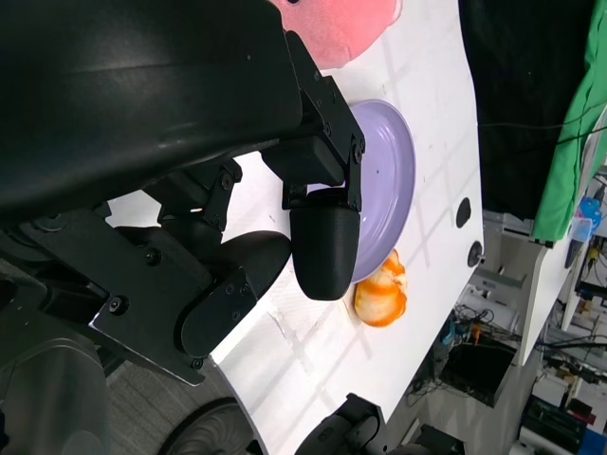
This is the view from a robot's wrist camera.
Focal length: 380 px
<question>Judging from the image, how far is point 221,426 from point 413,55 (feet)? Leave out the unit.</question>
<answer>4.4</answer>
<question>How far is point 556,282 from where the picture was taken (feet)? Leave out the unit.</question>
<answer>4.5</answer>
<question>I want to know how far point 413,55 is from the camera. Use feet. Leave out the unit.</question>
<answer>1.5</answer>
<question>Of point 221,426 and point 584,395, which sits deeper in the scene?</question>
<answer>point 584,395</answer>
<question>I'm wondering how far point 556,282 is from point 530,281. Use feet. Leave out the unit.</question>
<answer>1.0</answer>
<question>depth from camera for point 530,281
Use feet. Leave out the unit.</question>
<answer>3.8</answer>
